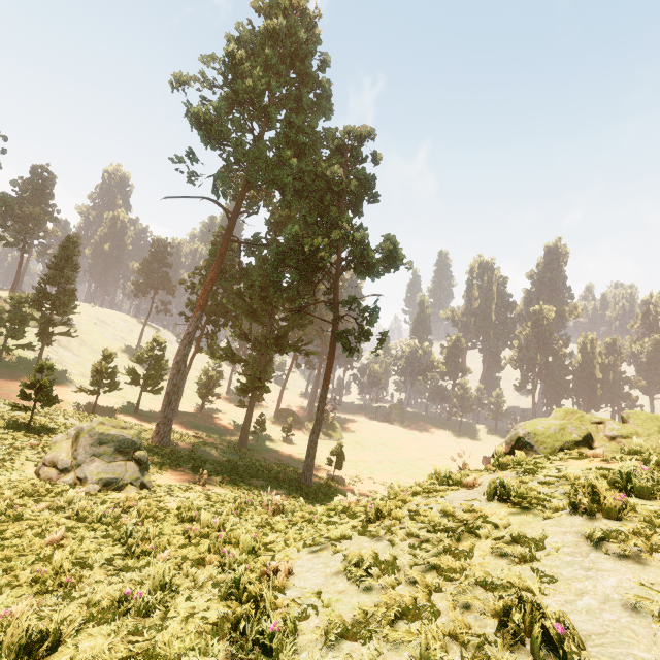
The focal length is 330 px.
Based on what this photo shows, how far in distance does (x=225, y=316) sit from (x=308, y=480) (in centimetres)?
2312

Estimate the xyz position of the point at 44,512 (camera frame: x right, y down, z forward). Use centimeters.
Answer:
(-740, 472, 856)

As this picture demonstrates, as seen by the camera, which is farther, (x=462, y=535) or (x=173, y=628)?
(x=462, y=535)

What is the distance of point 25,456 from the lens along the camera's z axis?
557 inches

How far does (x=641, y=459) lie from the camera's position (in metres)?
6.08

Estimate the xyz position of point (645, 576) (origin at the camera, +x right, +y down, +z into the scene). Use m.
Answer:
(2.97, 2.33, 3.11)

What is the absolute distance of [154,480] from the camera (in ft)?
53.3

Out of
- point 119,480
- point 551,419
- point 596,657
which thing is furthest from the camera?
point 119,480

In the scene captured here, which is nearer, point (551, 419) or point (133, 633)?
point (133, 633)

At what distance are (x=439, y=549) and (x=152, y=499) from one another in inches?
428

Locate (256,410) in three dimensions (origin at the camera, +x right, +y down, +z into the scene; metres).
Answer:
(-14.47, 15.88, 64.75)

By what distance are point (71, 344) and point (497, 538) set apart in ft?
218

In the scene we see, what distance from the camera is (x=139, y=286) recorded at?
67438 mm

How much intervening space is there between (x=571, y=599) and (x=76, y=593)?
601 cm

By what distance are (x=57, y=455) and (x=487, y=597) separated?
15953mm

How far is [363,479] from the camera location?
34.2 m

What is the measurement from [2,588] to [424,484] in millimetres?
7797

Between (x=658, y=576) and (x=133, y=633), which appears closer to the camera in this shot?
(x=658, y=576)

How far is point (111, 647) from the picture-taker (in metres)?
3.27

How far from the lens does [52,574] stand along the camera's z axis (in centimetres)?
476

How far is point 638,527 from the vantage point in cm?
393

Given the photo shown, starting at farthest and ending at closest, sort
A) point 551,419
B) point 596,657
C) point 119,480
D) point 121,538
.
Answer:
point 119,480, point 551,419, point 121,538, point 596,657

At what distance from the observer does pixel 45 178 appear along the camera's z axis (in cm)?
5681
